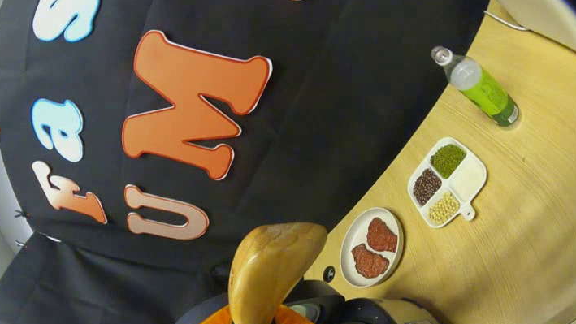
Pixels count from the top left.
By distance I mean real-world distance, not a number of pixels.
the spot at (240, 20) → the spot at (119, 291) length: 127.6 cm
the spot at (119, 291) depth (from camera): 86.7 cm
the spot at (240, 20) depth (from camera): 45.5 cm
the spot at (326, 49) depth: 49.8 cm
the spot at (86, 45) camera distance: 43.4 cm
distance the spot at (326, 49) to the spot at (213, 65): 24.1 cm
